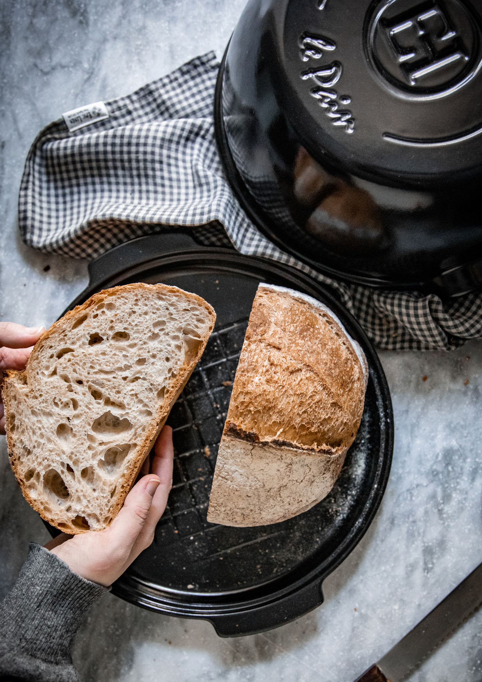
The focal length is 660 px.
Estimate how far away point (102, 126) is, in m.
0.558
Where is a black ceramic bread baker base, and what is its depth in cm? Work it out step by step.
Location: (198, 416)
Edge pixels: (209, 247), (267, 627)
Apparent span = sqrt((267 - 209)^2 + (627 - 247)^2) = 384 px
Physical span: about 31.0 cm
Distance from the camera = focal length * physical span / apparent span = 660 * 31.0 / 384 = 53.3 cm
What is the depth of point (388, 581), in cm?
55.3
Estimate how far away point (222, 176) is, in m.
0.548
